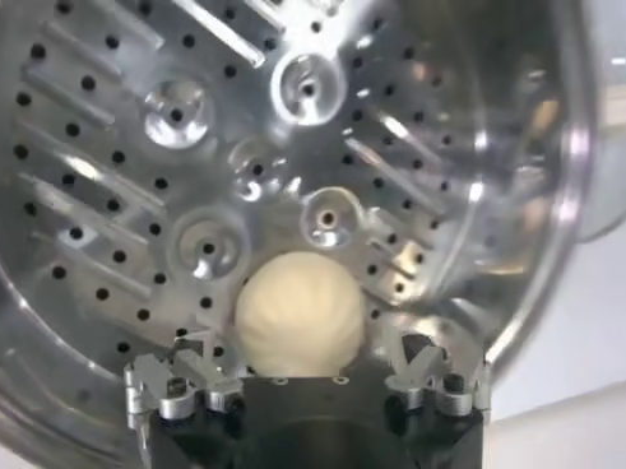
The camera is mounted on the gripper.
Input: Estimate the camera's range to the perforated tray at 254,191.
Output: 23.7 centimeters
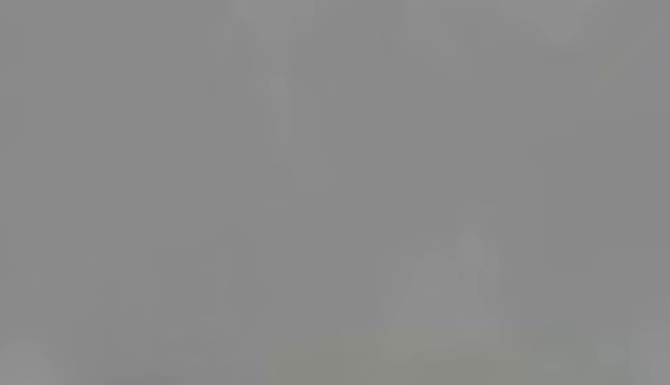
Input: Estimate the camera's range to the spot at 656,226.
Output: 65.8 centimeters
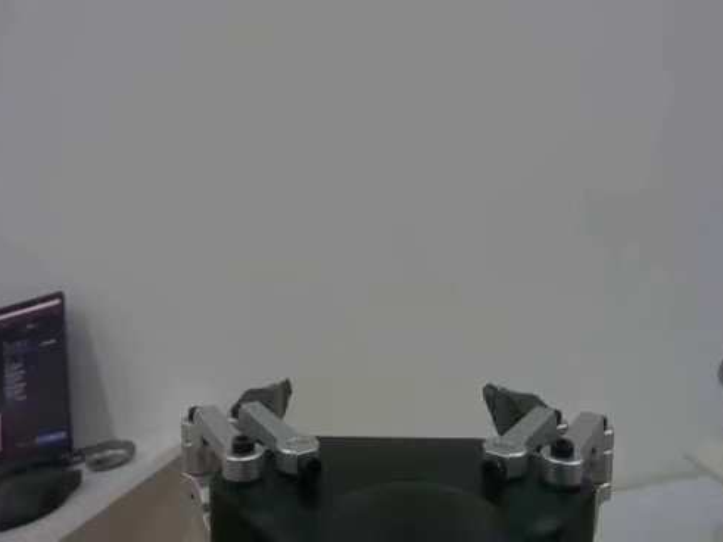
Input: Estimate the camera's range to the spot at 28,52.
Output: 78.6 centimeters
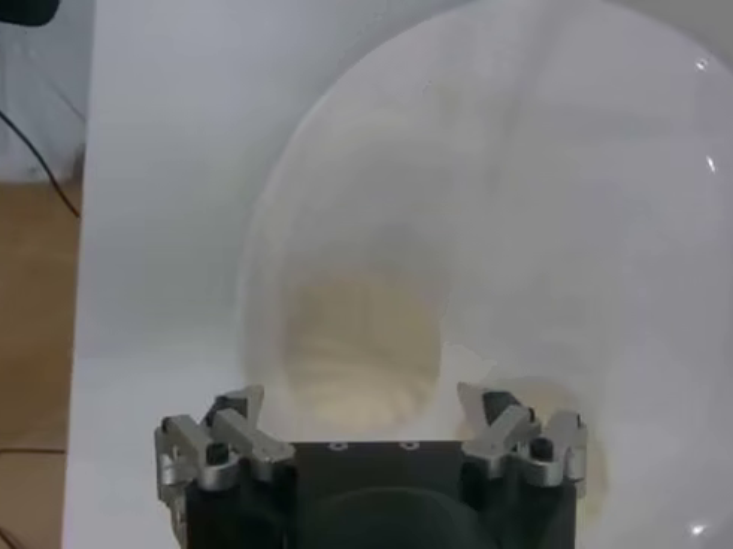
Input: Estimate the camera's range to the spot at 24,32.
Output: 65.8 centimeters
